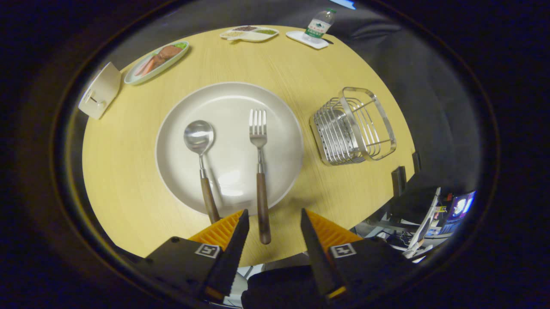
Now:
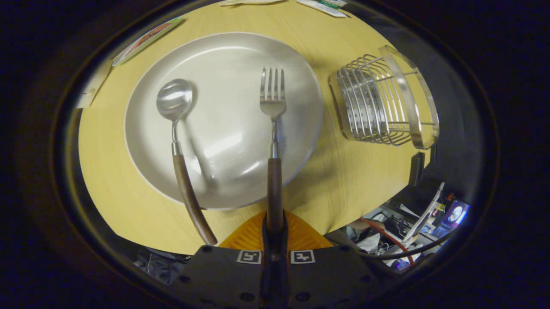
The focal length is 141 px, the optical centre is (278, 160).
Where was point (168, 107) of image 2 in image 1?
[194, 143]
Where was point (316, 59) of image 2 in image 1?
[299, 101]
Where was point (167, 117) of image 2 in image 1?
[193, 150]
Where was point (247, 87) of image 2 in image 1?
[251, 131]
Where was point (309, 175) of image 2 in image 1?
[300, 194]
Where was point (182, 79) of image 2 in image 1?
[204, 120]
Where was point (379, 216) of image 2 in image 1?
[381, 234]
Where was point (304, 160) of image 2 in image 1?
[294, 181]
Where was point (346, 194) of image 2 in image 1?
[333, 208]
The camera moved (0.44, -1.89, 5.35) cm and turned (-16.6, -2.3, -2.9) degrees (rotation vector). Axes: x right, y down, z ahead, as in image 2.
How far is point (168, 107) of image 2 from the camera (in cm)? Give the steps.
In image 1: (194, 143)
Lens distortion: too large to triangulate
Estimated depth ≈ 10.4 cm
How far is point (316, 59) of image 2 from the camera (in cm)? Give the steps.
In image 1: (299, 101)
Lens distortion: too large to triangulate
Estimated depth ≈ 13.1 cm
